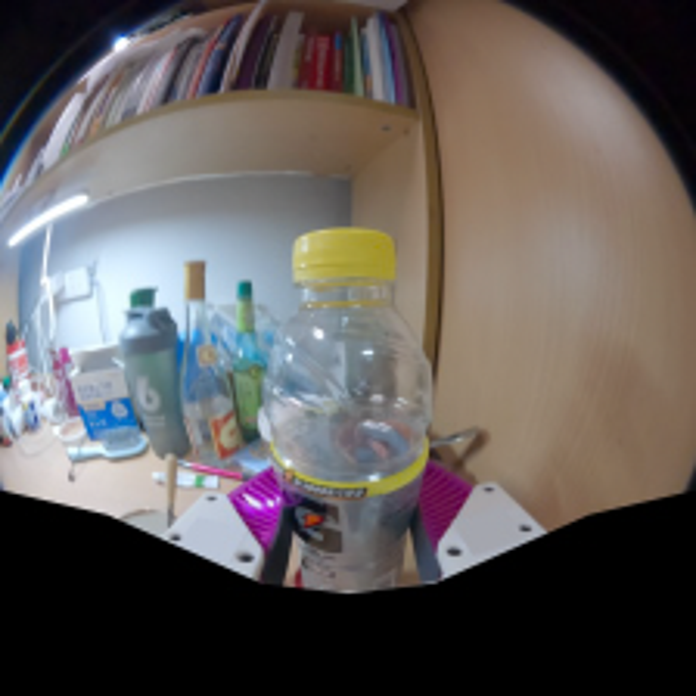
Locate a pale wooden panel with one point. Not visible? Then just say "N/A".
column 560, row 281
